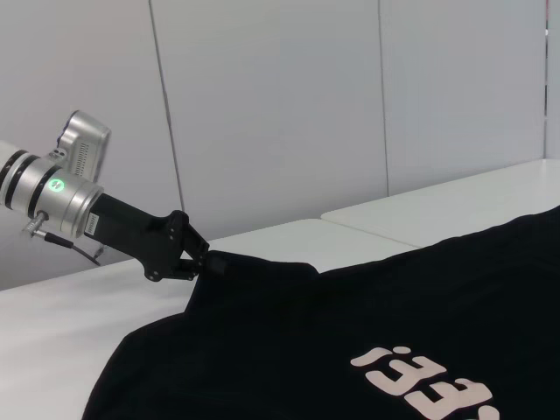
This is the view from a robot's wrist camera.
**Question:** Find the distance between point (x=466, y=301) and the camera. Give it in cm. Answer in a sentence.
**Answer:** Measured from the camera, point (x=466, y=301) is 50.7 cm away.

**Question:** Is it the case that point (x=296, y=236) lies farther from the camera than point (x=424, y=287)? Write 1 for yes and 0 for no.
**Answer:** 1

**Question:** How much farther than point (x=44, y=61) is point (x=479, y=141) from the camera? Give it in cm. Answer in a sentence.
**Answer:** The camera's distance to point (x=479, y=141) is greater than its distance to point (x=44, y=61) by 35.3 cm.

